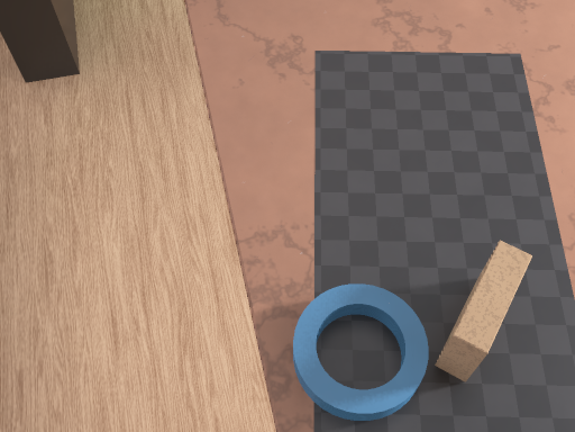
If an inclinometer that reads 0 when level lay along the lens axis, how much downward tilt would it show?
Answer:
Approximately 59 degrees.
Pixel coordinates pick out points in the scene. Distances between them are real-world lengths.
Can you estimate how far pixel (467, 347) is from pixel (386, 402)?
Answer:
Approximately 80 millimeters.
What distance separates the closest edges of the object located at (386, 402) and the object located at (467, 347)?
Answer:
Approximately 10 millimeters.
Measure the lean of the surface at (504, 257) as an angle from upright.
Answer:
Approximately 90 degrees.
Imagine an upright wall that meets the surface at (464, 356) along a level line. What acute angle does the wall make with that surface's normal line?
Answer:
Approximately 90 degrees.
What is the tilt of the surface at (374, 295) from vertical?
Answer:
Approximately 90 degrees.
